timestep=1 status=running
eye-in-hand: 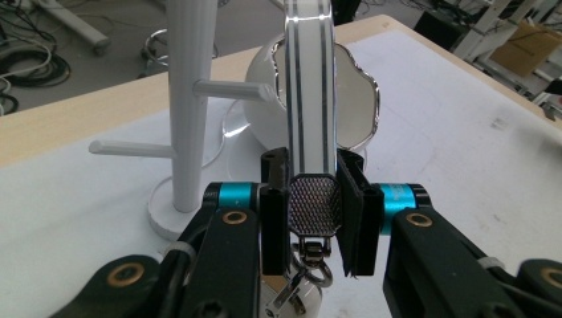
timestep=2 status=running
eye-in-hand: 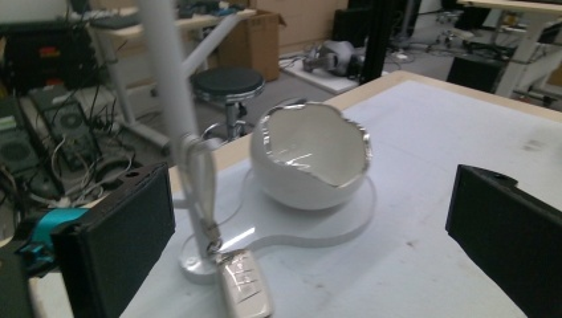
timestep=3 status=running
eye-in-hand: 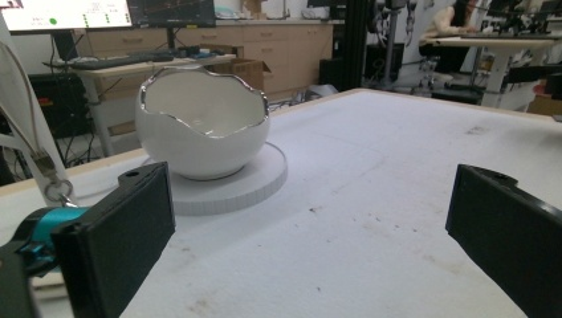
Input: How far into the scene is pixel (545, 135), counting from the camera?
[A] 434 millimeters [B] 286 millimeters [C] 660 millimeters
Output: [A] 434 millimeters
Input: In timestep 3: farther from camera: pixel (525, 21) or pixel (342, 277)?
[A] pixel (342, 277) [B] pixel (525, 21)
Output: [B] pixel (525, 21)
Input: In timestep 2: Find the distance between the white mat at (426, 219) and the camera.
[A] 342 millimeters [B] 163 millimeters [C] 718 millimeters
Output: [A] 342 millimeters
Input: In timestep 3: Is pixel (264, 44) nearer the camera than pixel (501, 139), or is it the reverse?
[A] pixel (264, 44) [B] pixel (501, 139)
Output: [B] pixel (501, 139)
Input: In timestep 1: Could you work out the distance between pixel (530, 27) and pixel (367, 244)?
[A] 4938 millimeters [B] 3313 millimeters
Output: [B] 3313 millimeters
